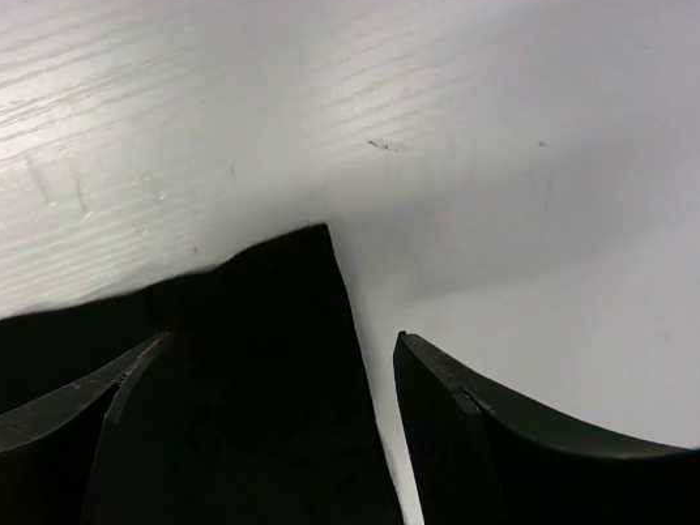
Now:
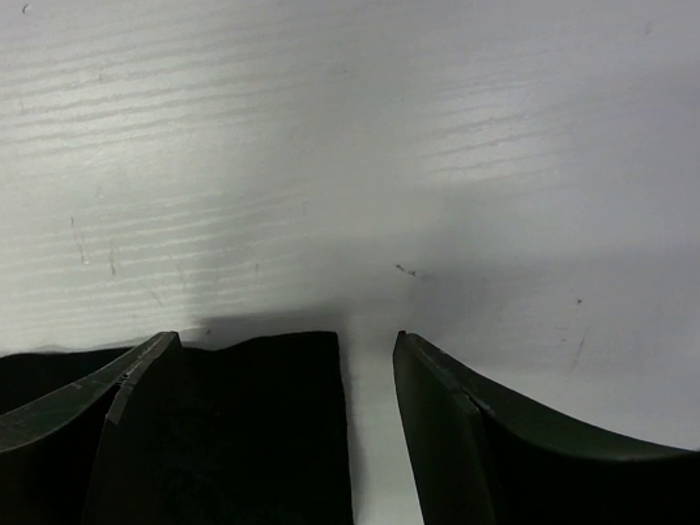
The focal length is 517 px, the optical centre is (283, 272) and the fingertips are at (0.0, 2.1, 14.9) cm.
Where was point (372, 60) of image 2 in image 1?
out of view
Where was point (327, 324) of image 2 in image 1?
[314, 215]
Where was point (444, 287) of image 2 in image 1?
[420, 156]
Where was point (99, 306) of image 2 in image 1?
[76, 248]
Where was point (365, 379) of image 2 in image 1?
[360, 263]
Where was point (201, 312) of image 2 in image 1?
[185, 230]
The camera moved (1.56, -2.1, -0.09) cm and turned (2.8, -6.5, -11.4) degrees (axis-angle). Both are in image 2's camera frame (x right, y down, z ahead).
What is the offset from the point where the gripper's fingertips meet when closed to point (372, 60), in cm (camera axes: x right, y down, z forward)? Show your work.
Same point in image 1: out of view, so can't triangulate
Depth: about 13.3 cm
Right of the camera = (x - centre x) * depth / focal length = (372 - 283) * 13.3 / 517 = 2.3 cm
Down from the camera = (y - centre y) * depth / focal length = (60 - 272) * 13.3 / 517 = -5.5 cm
Offset = (right, down, depth) - fingertips = (2.3, -5.5, 13.3) - (0.0, 2.1, 14.9) = (2.3, -7.6, -1.6) cm
Between the fingers? no
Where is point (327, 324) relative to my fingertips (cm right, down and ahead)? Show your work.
Same point in image 1: (314, 215)
Lens distortion: small
With the camera's turn undone = (314, 215) rotated by (-2.8, 6.5, 11.4) degrees = (381, 253)
Disparity in y = 253 - 324 = -71 px
Pixels from centre = 253 - 272 = -19 px
Depth = (focal length * move down - pixels from centre * move ahead) / disparity = (517 * (-2.1) - (-19) * (-0.09)) / (-71) = (-1085.7 - 1.71) / (-71) = -1087.41 / (-71) = 15.3 cm
Right of the camera = (x - centre x) * depth / focal length = (327 - 283) * 15.3 / 517 = 1.3 cm
Down from the camera = (y - centre y) * depth / focal length = (324 - 272) * 15.3 / 517 = 1.5 cm
Offset = (right, down, depth) - fingertips = (1.3, 1.5, 15.3) - (0.0, 2.1, 14.9) = (1.3, -0.6, 0.4) cm
Between the fingers? maybe
